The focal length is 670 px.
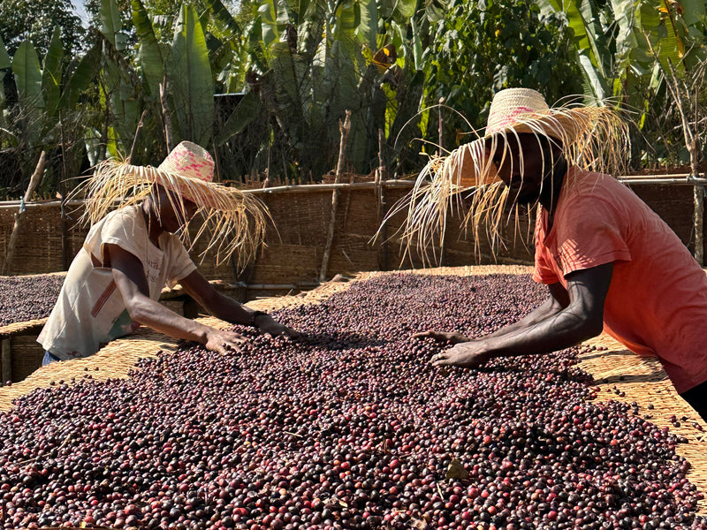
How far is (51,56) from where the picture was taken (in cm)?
1079

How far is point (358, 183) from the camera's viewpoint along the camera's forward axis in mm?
6809

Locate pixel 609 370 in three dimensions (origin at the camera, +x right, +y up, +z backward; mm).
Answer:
(929, -383, -2422)

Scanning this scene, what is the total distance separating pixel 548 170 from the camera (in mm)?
2182

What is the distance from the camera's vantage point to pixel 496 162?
7.47ft

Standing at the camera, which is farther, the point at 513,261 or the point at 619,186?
the point at 513,261

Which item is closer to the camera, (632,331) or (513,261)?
(632,331)

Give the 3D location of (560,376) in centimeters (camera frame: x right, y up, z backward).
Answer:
(76, -41, -243)

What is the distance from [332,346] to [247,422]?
919 millimetres

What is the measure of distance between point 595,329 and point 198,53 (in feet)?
27.4

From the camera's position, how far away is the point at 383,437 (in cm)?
193

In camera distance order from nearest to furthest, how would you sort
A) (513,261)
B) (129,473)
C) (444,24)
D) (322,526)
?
(322,526)
(129,473)
(513,261)
(444,24)

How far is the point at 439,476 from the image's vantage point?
1704mm

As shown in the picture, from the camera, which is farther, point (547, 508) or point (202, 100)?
point (202, 100)

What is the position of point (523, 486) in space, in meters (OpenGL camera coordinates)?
(0.42, -0.54, -1.64)

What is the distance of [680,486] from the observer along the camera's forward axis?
160 cm

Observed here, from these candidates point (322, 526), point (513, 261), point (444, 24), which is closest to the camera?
point (322, 526)

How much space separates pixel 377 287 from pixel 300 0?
726cm

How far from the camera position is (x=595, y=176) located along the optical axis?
2121mm

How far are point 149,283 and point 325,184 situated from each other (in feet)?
12.5

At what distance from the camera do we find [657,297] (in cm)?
221

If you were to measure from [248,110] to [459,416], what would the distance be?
335 inches

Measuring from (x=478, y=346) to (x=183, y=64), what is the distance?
811cm
